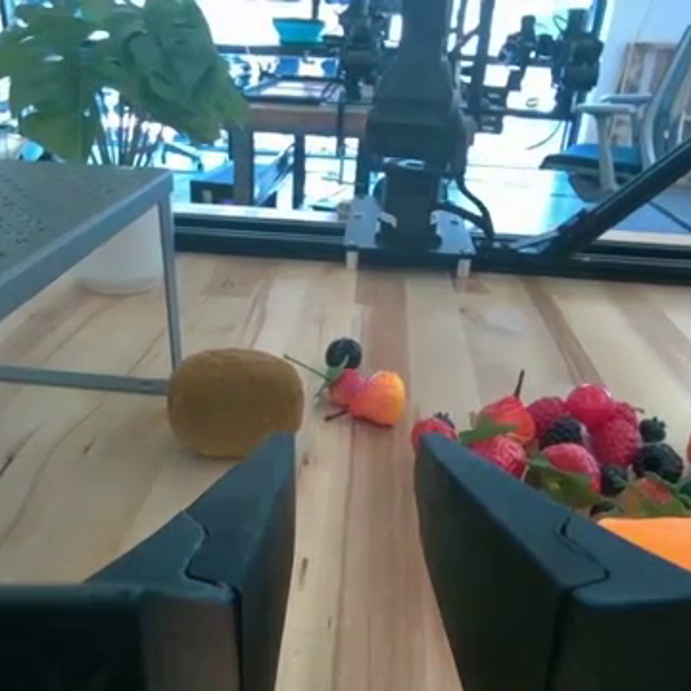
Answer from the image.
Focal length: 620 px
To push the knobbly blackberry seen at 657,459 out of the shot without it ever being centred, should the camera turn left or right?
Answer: left
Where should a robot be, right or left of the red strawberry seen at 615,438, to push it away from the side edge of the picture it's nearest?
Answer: right
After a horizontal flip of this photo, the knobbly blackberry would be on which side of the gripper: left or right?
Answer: left
